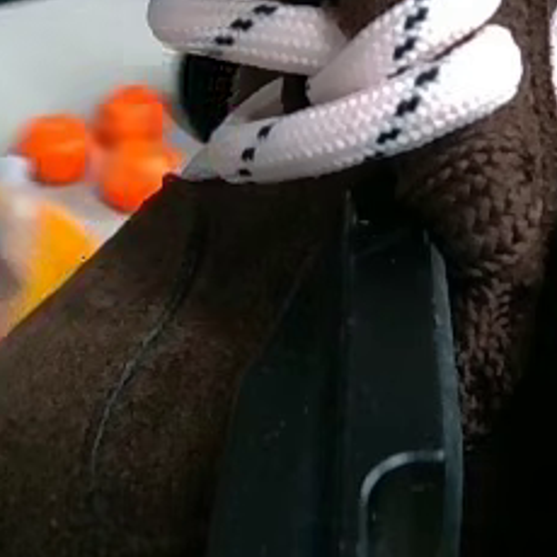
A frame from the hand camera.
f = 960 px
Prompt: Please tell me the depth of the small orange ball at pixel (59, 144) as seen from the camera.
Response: 50.2 centimetres

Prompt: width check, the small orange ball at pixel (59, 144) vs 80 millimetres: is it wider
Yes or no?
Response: No

